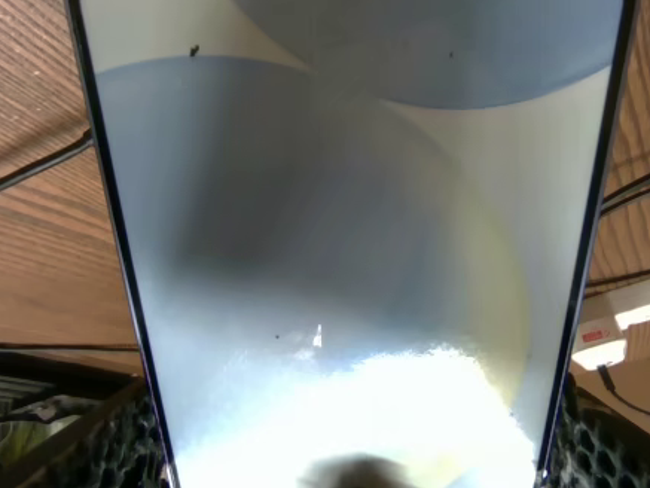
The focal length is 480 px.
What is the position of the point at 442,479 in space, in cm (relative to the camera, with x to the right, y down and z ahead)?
(2.2, 4.5, 9.0)

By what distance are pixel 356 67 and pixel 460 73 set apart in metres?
0.014

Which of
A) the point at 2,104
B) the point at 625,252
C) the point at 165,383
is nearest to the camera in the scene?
the point at 165,383

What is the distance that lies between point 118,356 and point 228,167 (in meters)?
0.401

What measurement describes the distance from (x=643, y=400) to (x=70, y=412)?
779 mm

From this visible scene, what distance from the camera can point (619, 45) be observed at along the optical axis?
0.194 ft

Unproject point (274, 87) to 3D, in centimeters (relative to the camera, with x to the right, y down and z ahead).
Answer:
(-0.7, -2.1, 6.5)

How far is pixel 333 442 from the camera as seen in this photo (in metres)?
0.089

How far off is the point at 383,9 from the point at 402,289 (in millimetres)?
40

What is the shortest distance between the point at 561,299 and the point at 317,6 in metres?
0.056

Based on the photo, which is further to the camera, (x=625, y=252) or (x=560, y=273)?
(x=625, y=252)

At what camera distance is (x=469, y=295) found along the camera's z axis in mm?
75

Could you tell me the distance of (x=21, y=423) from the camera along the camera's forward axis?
17.44 inches

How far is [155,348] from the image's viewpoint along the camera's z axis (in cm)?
8.3

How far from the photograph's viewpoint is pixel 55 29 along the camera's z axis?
161 millimetres

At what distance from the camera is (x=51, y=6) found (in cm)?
15.5

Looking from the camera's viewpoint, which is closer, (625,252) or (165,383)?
(165,383)

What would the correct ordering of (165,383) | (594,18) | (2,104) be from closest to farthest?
(594,18), (165,383), (2,104)

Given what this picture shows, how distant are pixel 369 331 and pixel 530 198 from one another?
0.106 ft

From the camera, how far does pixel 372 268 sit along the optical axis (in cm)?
7.4

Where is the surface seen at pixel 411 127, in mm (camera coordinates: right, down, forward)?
(12, -16, 65)

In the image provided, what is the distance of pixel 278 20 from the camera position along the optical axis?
0.201 feet
